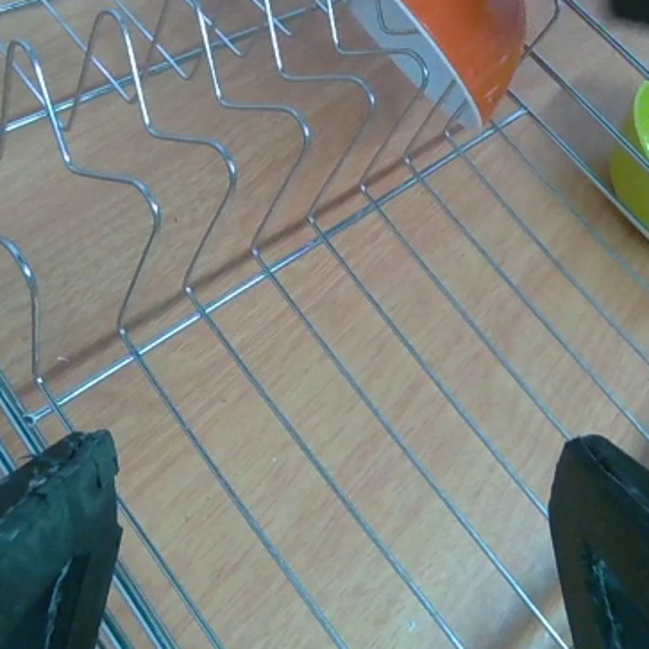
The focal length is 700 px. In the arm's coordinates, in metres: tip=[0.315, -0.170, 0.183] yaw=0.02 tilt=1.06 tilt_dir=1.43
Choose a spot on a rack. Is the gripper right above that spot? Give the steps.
Rack: pixel (211, 56)
Where the gripper would land: (197, 595)
Error right in the picture ~ -0.023 m
Error up in the picture ~ 0.243 m
Picture right, in the arm's axes = (cos(yaw), sin(yaw)) = (cos(0.02), sin(0.02)) = (1.000, 0.020)
Picture up, in the arm's axes = (-sin(yaw), cos(yaw)) = (-0.020, 1.000)
Move = error right * picture right + error up * picture up = -0.023 * (1.000, 0.020) + 0.243 * (-0.020, 1.000) = (-0.028, 0.243) m
Goal = tip + move = (0.315, -0.170) + (-0.028, 0.243) = (0.287, 0.073) m
Distance to move = sqrt((-0.028)**2 + 0.243**2) = 0.245 m
Lined up (within 0.02 m)? 0.245 >= 0.02, so no
